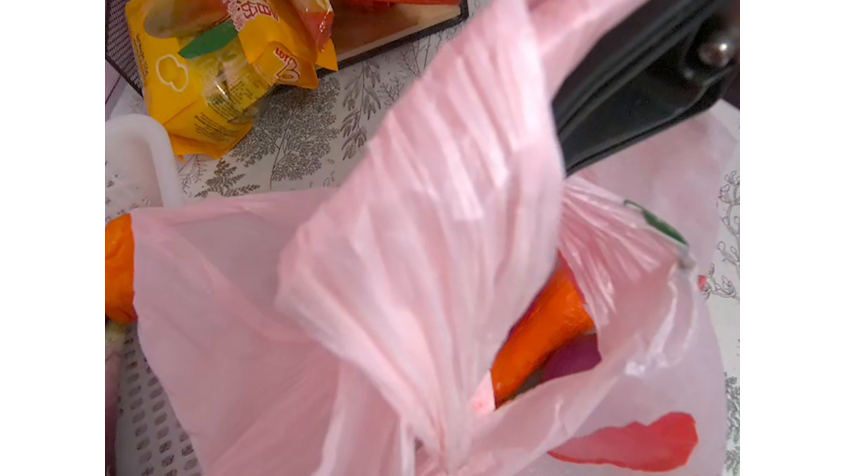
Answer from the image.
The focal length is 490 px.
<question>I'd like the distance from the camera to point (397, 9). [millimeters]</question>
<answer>450</answer>
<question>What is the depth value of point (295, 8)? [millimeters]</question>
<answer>396</answer>
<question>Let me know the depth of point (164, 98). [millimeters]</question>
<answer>387</answer>
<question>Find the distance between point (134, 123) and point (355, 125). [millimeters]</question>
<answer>170</answer>
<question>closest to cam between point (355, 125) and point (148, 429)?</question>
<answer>point (148, 429)</answer>
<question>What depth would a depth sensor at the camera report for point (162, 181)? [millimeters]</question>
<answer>308</answer>
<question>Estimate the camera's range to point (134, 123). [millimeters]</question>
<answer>331</answer>
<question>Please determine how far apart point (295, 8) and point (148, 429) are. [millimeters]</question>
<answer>321</answer>
